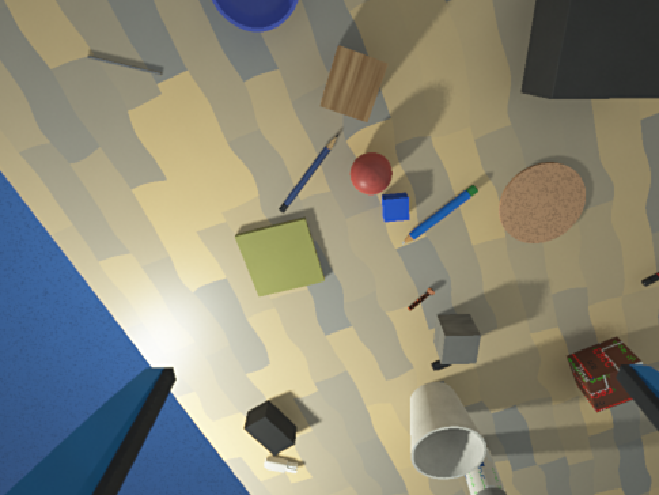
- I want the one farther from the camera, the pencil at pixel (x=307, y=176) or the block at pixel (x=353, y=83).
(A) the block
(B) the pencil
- B
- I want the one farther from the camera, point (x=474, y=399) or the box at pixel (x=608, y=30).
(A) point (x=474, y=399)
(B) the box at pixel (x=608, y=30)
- A
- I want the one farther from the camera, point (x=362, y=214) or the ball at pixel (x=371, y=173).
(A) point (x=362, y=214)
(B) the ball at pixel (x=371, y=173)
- A
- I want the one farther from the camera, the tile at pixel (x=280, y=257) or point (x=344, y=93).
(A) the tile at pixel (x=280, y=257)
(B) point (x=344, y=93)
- A
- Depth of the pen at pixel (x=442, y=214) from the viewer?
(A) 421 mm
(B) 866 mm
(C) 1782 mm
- A
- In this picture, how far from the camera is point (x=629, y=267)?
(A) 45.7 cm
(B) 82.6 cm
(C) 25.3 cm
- A
